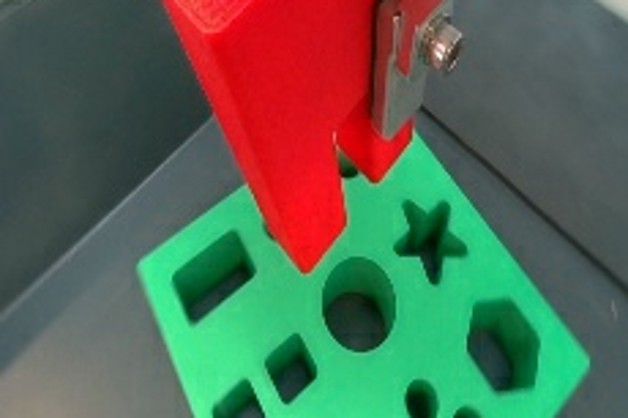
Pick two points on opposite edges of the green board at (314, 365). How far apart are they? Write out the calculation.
Physical size ≈ 23.9 cm
Edges: (195, 412), (529, 283)
Size in pixels = √((529 − 195)² + (412 − 283)²) = 358 px
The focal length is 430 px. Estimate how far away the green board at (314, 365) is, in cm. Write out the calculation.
Distance = focal length × physical size ÷ size in pixels = 430 × 23.9 ÷ 358 = 28.7 cm
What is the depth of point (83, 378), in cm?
31.2
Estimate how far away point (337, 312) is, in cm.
34.4
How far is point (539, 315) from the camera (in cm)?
30.3
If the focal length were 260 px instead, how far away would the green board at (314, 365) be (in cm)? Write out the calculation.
Distance = focal length × physical size ÷ size in pixels = 260 × 23.9 ÷ 358 = 17.4 cm
